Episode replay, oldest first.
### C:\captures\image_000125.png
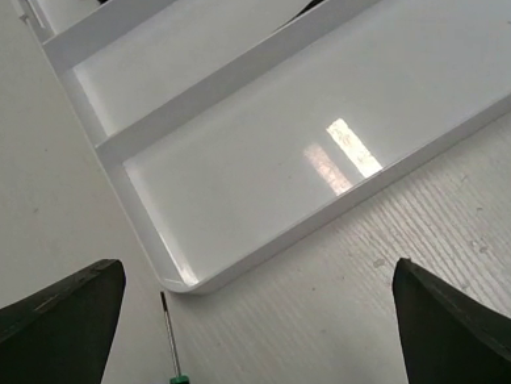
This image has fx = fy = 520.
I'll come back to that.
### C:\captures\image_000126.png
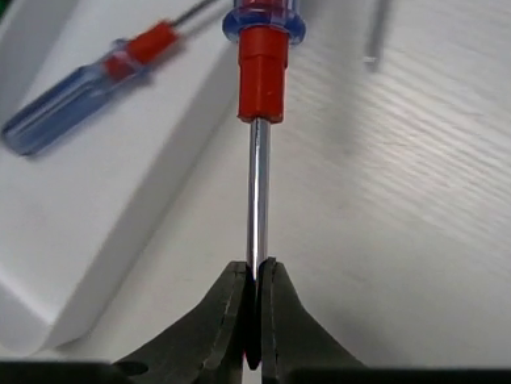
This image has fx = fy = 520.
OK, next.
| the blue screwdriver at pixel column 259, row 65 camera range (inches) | 6 |
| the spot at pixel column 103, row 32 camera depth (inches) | 10 |
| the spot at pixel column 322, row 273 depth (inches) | 9 |
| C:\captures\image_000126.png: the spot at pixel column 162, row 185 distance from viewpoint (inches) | 9 |
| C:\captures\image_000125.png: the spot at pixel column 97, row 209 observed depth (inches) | 13 |
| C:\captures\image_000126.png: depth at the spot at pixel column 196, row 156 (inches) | 10 |
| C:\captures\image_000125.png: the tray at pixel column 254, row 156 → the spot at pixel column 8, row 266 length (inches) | 7 |
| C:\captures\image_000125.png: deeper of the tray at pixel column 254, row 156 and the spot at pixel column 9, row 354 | tray at pixel column 254, row 156 |
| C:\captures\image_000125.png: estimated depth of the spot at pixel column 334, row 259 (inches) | 11 |
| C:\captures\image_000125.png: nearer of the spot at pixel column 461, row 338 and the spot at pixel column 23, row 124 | spot at pixel column 461, row 338 |
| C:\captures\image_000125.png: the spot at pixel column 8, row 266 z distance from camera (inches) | 13 |
